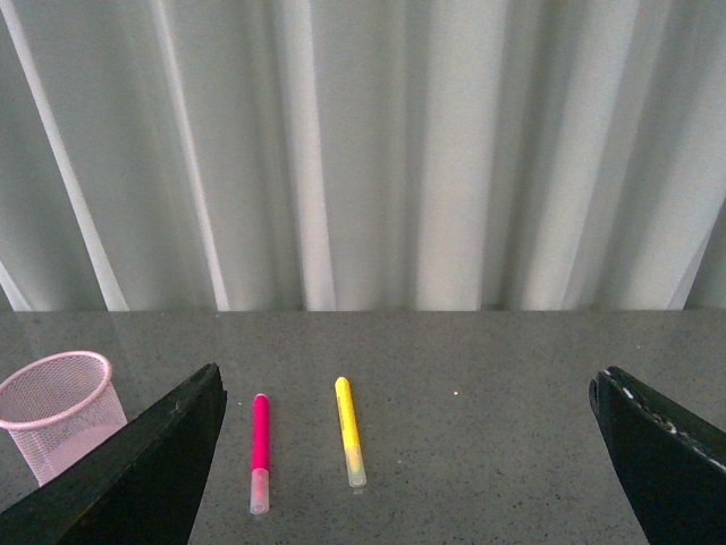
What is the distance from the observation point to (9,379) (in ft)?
1.238

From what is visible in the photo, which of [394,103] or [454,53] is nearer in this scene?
[454,53]

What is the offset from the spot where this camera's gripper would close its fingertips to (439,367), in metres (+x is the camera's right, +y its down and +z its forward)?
(0.083, 0.085, 0.443)

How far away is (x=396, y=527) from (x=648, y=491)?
33.3 centimetres

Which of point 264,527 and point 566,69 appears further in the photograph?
point 566,69

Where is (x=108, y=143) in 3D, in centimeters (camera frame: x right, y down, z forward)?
(-31.3, -16.5, 55.0)

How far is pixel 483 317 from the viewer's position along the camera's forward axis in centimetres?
64.2

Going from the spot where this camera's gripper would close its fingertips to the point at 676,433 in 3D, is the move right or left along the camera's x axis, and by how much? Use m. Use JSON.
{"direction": "right", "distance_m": 0.044}

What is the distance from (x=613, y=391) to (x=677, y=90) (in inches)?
23.56

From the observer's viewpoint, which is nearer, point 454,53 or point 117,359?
point 454,53

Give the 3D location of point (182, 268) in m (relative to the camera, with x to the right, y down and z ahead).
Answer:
(-0.277, -0.015, 0.687)

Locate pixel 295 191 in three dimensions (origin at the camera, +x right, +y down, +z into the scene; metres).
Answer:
(-0.087, -0.110, 0.575)

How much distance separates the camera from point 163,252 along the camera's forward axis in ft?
2.169

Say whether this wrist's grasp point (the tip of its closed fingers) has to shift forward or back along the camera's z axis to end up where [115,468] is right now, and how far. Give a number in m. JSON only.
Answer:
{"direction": "back", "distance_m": 0.033}

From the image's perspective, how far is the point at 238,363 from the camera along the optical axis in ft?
1.827

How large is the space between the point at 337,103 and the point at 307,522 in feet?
1.382

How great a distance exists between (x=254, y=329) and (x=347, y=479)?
0.275 metres

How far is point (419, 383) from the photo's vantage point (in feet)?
1.703

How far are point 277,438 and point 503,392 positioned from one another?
0.250 meters

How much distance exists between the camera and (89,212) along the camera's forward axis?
56.3 centimetres

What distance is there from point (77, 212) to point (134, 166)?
3.57 inches

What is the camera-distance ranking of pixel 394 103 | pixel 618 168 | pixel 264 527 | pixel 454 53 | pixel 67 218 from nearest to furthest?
pixel 264 527 → pixel 454 53 → pixel 394 103 → pixel 618 168 → pixel 67 218

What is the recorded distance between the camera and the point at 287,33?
0.483m

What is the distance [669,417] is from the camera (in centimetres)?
7.8

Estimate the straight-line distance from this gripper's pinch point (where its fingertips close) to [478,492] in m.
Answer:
0.352

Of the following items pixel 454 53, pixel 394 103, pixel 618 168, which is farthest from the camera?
pixel 618 168

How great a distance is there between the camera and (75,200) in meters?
0.554
